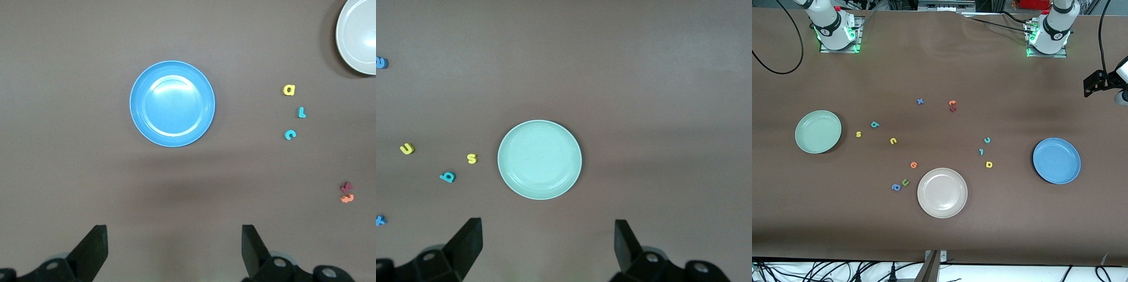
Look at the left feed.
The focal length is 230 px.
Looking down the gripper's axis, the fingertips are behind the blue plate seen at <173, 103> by 39 cm.
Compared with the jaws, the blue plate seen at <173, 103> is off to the left.
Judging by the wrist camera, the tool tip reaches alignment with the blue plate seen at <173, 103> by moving up.
